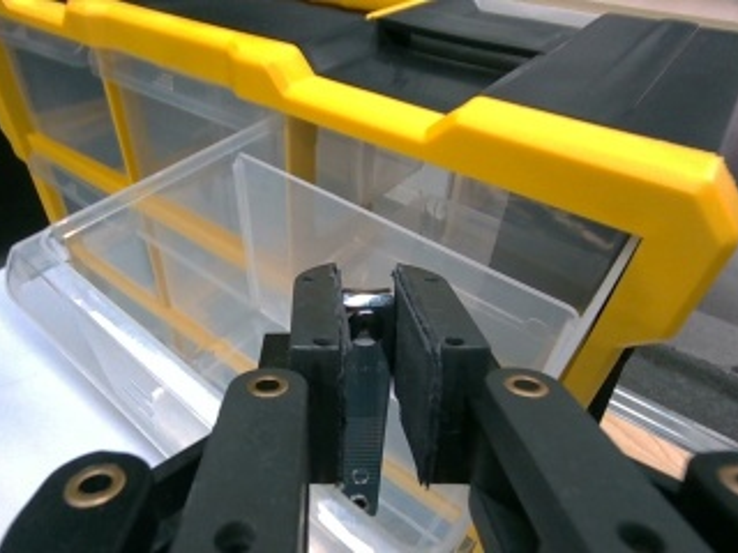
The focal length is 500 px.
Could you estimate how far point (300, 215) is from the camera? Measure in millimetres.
Roughly 160 mm.
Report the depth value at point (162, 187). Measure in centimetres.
Roughly 14.6 cm.
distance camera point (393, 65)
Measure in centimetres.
Roughly 18.9 cm.
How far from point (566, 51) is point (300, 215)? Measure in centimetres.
Roughly 11.0 cm.
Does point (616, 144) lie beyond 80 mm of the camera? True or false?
True.
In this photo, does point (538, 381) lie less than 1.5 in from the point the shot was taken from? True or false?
False.
